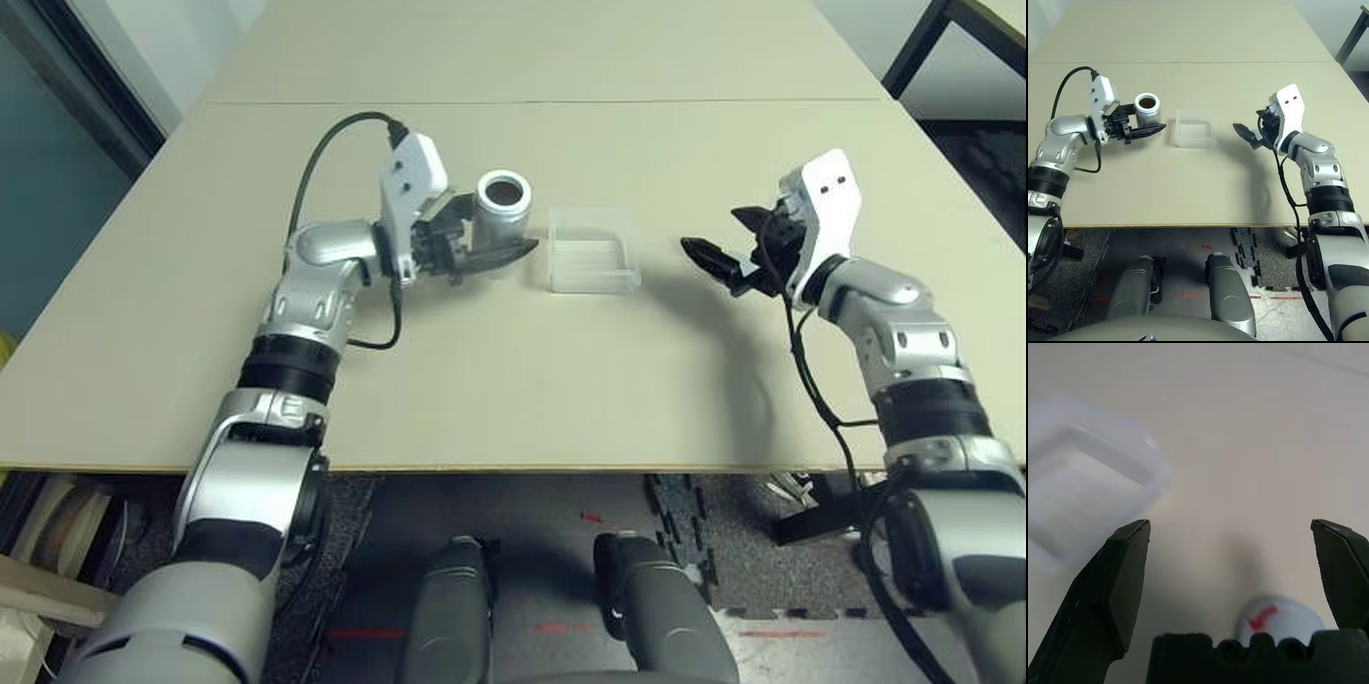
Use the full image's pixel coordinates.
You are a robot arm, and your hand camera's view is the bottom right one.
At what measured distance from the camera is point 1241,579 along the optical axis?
0.186m

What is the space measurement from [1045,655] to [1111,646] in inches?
0.99

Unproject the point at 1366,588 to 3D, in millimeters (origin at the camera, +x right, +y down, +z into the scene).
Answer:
(49, 22, 79)

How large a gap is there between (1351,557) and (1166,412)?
0.271 m

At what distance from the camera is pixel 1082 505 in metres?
0.234

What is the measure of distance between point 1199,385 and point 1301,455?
0.166 meters

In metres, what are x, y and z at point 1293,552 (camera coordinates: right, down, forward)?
(0.067, 0.028, 0.197)

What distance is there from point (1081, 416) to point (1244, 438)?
18.0 centimetres

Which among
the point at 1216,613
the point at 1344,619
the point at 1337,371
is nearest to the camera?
the point at 1344,619

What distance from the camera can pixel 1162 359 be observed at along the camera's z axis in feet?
1.308

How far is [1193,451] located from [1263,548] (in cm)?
12.2

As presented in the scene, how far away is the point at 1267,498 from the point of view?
0.754 feet

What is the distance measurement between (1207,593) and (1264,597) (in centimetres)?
3.7

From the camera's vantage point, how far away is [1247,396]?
0.331m

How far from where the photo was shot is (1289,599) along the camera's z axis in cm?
17.6

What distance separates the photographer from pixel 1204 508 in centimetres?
22.6

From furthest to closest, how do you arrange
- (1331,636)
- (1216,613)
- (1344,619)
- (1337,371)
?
1. (1337,371)
2. (1216,613)
3. (1344,619)
4. (1331,636)

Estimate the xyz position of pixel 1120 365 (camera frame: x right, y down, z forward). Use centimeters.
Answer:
(-10.7, -20.3, 38.7)

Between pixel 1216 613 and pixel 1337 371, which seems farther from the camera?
pixel 1337 371

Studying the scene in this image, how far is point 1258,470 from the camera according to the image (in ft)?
0.823

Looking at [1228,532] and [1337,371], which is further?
[1337,371]

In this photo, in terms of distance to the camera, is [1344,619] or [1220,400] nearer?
[1344,619]

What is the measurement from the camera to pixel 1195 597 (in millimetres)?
181
